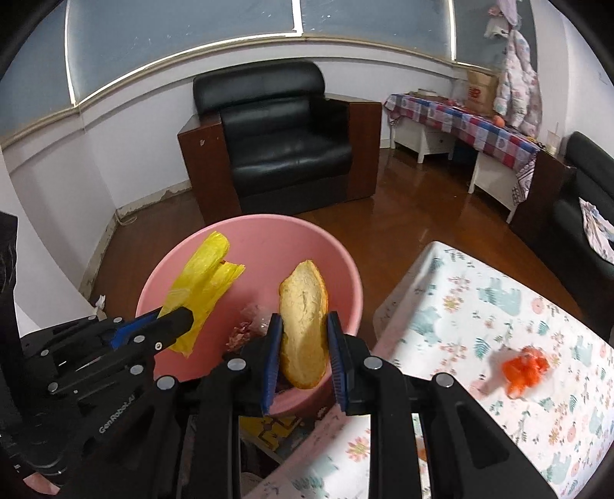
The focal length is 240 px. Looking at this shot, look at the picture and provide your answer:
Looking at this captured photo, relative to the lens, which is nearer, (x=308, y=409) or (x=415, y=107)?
(x=308, y=409)

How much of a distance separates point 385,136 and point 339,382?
7.233ft

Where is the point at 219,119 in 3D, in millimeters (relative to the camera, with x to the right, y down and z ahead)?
(-356, -581, 800)

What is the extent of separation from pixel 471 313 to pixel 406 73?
215.0 cm

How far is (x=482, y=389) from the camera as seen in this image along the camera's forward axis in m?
0.148

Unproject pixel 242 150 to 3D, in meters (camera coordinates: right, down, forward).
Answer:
(-0.301, -0.526, 1.011)

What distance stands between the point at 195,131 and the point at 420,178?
142.5 centimetres

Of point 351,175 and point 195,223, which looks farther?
point 195,223

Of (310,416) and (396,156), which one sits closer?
(310,416)

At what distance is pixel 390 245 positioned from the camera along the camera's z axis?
1.002m

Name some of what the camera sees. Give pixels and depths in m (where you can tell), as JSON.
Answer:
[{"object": "patterned cloth", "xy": [479, 307], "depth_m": 0.204}, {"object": "orange scrap", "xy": [524, 368]}]

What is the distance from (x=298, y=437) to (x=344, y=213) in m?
1.052

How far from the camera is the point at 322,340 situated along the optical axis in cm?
11.5

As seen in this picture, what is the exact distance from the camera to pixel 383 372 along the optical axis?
73 millimetres

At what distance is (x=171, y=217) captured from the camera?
1303 millimetres

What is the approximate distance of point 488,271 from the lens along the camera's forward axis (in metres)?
0.224

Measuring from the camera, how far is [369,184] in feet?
3.872

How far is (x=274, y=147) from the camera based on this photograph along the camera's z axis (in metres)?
1.006
